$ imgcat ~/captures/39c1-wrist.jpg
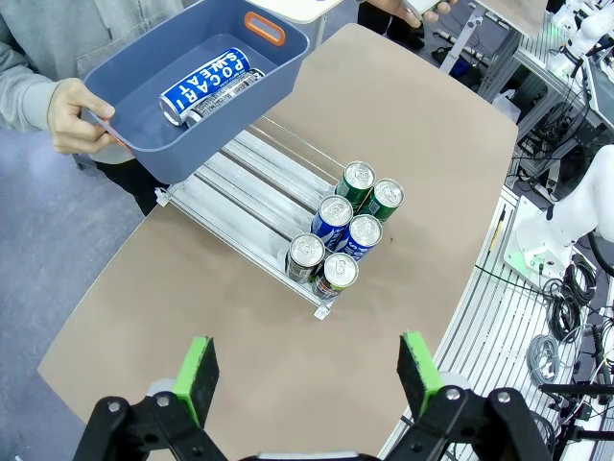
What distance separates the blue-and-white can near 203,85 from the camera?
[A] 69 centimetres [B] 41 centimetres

B

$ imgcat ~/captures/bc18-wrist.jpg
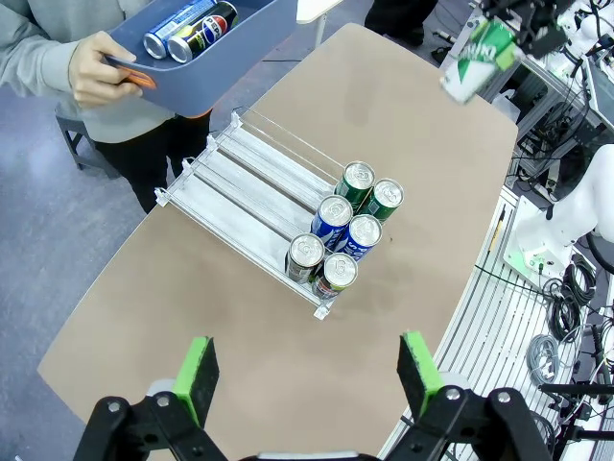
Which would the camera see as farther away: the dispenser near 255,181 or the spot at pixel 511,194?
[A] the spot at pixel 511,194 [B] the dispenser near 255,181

A

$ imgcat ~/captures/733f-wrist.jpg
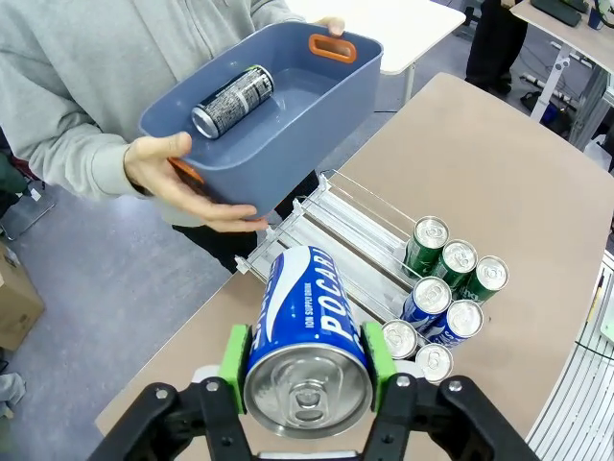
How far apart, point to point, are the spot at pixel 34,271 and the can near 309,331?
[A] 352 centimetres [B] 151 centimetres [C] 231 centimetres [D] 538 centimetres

C

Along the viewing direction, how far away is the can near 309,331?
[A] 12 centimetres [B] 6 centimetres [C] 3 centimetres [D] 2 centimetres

A

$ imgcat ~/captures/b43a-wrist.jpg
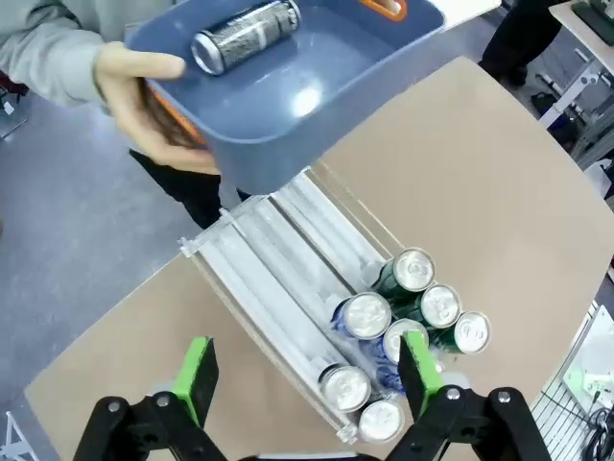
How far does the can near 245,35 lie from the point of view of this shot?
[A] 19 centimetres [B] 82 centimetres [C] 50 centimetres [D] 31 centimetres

D

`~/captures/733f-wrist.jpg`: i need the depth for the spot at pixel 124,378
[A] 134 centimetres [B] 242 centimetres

A

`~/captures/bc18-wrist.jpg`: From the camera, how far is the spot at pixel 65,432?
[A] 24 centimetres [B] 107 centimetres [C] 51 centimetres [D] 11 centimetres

B

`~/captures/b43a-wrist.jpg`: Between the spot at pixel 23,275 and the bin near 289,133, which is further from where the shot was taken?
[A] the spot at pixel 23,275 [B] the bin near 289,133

A

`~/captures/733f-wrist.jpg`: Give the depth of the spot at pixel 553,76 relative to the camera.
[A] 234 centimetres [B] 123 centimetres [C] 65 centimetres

B

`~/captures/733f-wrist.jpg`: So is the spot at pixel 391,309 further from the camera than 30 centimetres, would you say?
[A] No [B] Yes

B

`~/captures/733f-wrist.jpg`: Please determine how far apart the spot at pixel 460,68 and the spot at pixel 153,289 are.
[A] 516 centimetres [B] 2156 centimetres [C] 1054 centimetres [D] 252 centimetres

D

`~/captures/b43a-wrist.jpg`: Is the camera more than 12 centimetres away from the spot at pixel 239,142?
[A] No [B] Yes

B

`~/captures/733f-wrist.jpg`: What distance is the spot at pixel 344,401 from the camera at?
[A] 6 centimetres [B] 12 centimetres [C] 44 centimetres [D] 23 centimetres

B

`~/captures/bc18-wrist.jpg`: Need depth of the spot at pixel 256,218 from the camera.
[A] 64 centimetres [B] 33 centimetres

A

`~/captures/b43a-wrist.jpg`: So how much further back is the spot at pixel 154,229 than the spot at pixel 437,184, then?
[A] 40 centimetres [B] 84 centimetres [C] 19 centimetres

B

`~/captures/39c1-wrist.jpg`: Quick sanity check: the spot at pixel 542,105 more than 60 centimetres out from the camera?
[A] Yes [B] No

A

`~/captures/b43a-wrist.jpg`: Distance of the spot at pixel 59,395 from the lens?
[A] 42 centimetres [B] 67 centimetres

A

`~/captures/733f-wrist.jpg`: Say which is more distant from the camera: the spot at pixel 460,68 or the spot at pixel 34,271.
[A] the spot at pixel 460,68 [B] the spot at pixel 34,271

A

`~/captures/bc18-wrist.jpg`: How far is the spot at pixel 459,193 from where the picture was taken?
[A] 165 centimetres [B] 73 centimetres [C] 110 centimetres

B

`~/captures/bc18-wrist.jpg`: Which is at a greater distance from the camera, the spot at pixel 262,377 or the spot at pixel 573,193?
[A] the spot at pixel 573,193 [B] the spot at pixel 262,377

A

